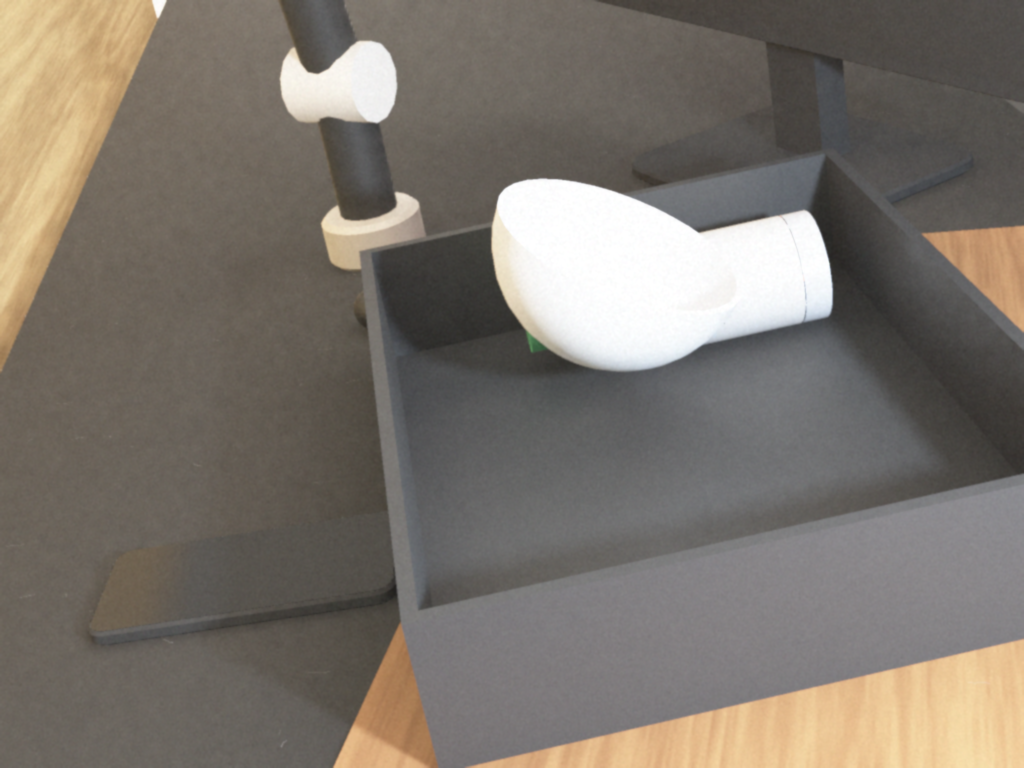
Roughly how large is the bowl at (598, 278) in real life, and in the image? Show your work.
Real size ≈ 12.4 cm
Opposite edges: (492, 233), (717, 329)
Apparent size = sqrt((717 - 492)^2 + (329 - 233)^2) = 245 px
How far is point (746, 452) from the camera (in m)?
0.806
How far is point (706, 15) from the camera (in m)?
1.176
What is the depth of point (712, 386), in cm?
87.5
